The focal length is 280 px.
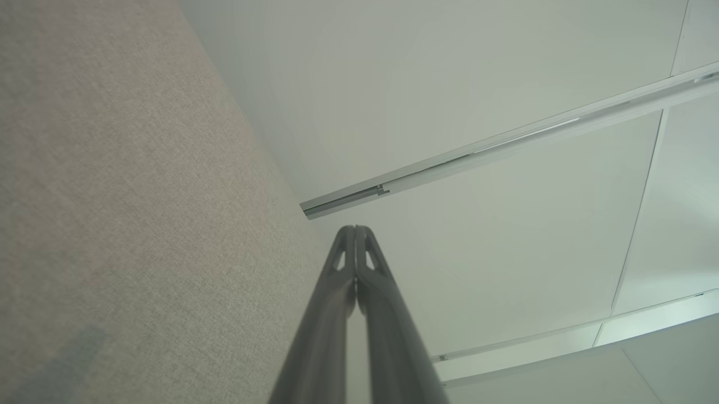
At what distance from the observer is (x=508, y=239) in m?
0.902

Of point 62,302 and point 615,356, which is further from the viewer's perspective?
point 615,356

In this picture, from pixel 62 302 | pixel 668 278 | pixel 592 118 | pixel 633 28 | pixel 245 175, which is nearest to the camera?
pixel 62 302

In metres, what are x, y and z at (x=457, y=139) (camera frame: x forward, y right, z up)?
(0.718, 0.255, 0.192)

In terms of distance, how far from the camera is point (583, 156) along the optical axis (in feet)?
2.362

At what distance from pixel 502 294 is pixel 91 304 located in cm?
118.9

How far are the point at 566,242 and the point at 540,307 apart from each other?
1.184 feet

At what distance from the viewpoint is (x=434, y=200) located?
2.677 ft

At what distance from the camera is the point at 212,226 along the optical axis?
224 mm

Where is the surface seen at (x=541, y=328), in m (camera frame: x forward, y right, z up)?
(1.202, 0.803, -0.509)

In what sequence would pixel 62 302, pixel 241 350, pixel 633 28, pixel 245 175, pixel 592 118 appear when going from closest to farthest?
pixel 62 302 → pixel 241 350 → pixel 245 175 → pixel 633 28 → pixel 592 118

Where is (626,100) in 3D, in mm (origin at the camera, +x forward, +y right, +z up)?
(626, 629, 267)

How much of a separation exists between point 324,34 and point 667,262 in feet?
4.516

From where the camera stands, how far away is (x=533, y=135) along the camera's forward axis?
69.6 cm

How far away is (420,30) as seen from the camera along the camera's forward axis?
563mm

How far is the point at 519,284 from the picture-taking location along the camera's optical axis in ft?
3.369

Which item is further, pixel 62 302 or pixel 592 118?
pixel 592 118

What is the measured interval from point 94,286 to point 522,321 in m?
1.399

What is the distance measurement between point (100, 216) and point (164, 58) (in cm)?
17.3

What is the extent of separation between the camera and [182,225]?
196 millimetres

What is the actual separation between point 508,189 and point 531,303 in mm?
582

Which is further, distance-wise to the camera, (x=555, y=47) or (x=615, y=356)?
(x=615, y=356)

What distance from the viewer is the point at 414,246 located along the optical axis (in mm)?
915
